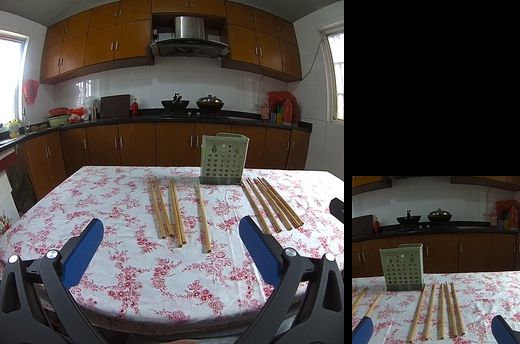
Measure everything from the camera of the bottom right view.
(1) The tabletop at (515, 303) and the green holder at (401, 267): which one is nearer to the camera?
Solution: tabletop
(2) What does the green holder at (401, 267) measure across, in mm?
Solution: 131
